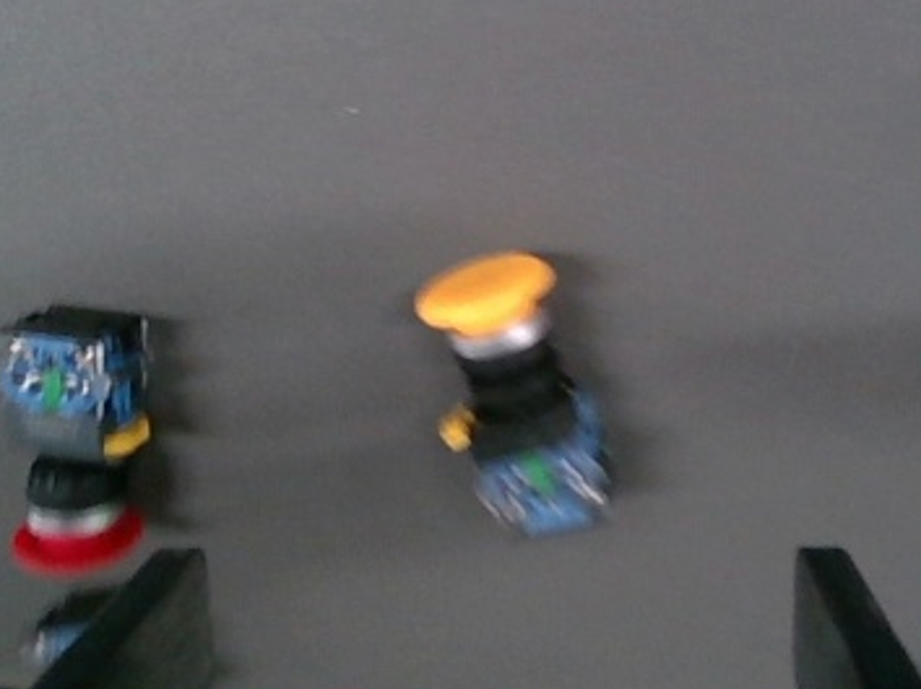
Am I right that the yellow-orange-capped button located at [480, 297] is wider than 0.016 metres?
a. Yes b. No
a
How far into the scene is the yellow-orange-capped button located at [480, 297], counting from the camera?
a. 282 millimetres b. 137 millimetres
a
